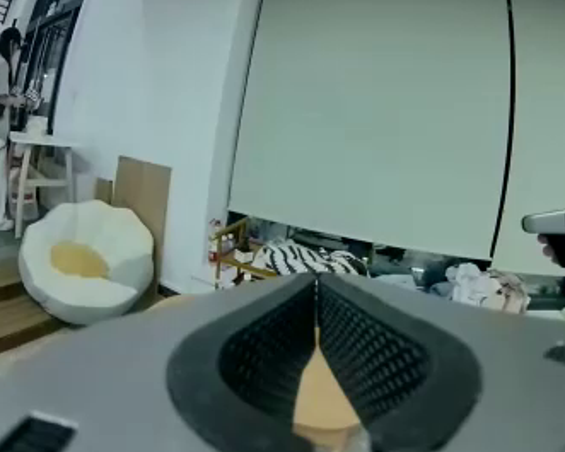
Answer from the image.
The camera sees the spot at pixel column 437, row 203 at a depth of one hundred thirty-six centimetres.
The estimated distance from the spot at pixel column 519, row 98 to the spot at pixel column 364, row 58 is one hundred one centimetres.
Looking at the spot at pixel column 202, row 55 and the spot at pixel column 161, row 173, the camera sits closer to the spot at pixel column 202, row 55.
